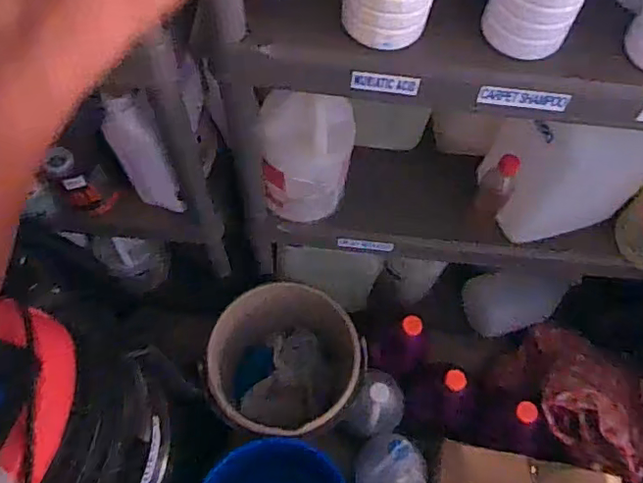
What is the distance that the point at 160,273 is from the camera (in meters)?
1.308

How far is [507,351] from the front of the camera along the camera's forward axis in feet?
4.360

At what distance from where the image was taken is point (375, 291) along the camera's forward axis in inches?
51.90

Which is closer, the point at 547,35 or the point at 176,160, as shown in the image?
the point at 547,35

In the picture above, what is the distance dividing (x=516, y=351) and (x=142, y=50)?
1087mm

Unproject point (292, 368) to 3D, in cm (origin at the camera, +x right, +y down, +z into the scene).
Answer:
(-7.1, 31.2, 134.6)

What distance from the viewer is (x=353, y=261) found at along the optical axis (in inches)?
50.56

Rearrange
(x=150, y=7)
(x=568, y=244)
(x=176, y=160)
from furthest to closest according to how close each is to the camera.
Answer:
1. (x=568, y=244)
2. (x=176, y=160)
3. (x=150, y=7)

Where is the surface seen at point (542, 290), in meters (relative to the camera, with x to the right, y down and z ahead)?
(0.522, 0.115, 1.291)

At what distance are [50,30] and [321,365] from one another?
48.21 inches

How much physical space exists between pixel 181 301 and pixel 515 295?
0.813 m

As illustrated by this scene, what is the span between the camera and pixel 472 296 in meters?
1.323

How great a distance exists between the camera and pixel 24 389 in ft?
1.855

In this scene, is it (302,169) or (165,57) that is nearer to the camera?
(165,57)

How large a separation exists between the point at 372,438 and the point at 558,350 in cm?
48.8

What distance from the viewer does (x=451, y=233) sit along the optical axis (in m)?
1.304

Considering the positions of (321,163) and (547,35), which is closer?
(547,35)

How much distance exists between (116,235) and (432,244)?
2.363 feet

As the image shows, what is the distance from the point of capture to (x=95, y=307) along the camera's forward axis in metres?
1.206

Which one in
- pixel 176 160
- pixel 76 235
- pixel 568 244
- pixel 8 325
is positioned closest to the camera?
pixel 8 325

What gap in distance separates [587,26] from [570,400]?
725mm

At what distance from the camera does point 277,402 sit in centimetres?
133.0

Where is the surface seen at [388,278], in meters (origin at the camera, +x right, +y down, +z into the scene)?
(0.161, 0.088, 1.312)
